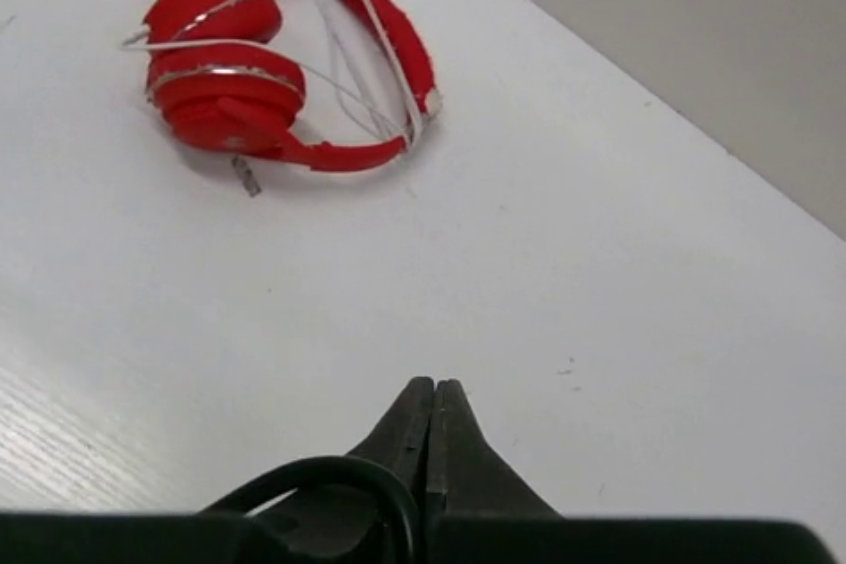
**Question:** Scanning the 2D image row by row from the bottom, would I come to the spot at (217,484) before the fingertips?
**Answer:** Yes.

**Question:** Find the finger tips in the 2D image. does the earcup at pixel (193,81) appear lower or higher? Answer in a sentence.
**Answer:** The earcup at pixel (193,81) is higher in the 2D image.

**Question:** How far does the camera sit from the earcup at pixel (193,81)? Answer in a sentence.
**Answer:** The camera depth at the earcup at pixel (193,81) is 399 mm.

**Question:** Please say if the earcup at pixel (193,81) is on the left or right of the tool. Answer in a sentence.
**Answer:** Aligning the TCP with the earcup at pixel (193,81) requires a shift to the left.

